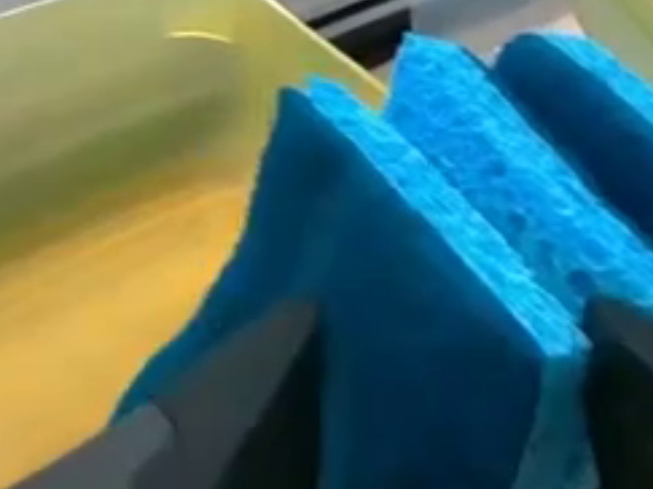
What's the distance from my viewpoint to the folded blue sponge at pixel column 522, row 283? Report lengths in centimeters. It's about 9.4cm away.
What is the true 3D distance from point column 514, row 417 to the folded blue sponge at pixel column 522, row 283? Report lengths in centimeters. 1.4cm or so.
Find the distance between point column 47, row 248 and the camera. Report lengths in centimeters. 24.7cm.
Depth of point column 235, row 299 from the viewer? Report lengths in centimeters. 12.3cm, roughly.
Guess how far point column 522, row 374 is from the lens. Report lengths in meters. 0.090m from the camera.
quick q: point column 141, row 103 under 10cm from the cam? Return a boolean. False
